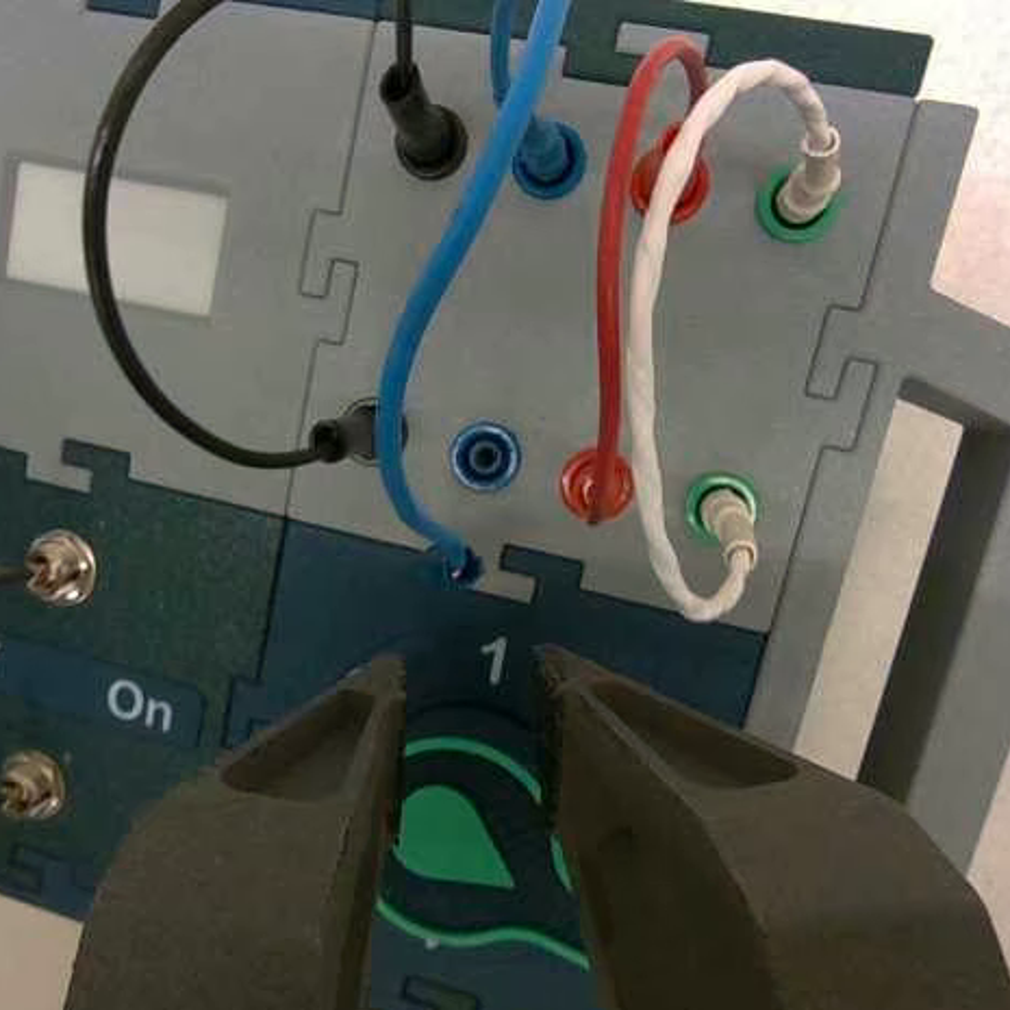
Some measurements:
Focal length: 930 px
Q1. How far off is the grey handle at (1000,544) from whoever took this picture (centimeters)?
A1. approximately 16.6 cm

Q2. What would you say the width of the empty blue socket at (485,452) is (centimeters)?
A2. approximately 1.4 cm

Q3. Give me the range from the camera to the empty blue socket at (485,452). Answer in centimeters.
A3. approximately 18.2 cm

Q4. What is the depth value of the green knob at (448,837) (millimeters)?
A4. approximately 174 mm

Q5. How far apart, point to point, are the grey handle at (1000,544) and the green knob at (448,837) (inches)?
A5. approximately 4.5 in

